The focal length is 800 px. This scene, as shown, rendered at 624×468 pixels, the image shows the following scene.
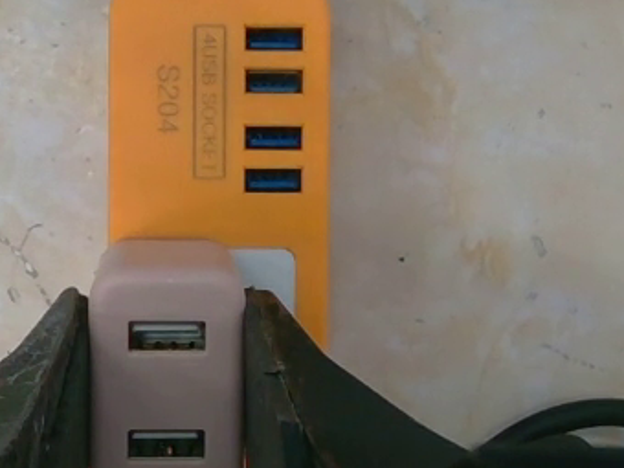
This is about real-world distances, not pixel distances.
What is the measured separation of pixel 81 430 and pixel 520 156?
0.146m

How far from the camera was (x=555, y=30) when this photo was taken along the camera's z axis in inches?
8.49

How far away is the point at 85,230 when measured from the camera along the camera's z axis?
0.198 m

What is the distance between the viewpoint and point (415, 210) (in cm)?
21.2

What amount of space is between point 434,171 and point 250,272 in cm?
6.5

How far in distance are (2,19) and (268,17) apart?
0.239 feet

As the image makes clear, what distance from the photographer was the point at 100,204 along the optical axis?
0.198 m

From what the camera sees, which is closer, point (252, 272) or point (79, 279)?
point (252, 272)

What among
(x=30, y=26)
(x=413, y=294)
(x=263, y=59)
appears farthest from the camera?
(x=413, y=294)

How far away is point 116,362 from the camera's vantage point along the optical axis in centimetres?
12.4

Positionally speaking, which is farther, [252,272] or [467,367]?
[467,367]

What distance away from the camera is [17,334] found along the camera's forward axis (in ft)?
0.647

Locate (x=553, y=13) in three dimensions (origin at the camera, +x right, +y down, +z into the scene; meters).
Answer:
(0.062, -0.058, 0.215)

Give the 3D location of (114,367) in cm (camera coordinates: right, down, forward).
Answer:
(-3.2, 2.1, 12.5)

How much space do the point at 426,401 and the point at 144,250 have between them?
10.1 cm

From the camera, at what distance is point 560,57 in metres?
0.216

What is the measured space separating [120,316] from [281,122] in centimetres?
6.5

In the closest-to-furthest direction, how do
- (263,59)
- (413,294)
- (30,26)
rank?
1. (263,59)
2. (30,26)
3. (413,294)

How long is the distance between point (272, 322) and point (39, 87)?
10.7 cm

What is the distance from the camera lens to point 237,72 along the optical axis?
6.69 inches

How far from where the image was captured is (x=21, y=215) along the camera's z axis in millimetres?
195

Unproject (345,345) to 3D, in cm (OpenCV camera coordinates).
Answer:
(0.8, 2.9, 21.1)

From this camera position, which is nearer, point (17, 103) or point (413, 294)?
point (17, 103)
